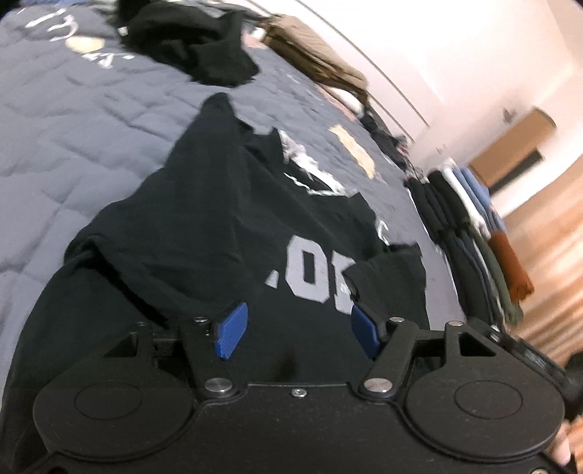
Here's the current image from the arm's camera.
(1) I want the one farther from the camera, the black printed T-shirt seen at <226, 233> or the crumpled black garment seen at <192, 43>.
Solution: the crumpled black garment
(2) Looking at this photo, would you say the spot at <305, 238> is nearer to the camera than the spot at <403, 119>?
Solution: yes
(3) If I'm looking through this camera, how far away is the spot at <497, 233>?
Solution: 702 mm
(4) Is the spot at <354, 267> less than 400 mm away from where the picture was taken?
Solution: yes
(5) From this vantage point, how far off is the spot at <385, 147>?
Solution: 1233 mm
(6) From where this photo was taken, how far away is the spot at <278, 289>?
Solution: 239 mm
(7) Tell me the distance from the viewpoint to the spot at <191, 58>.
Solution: 343 mm
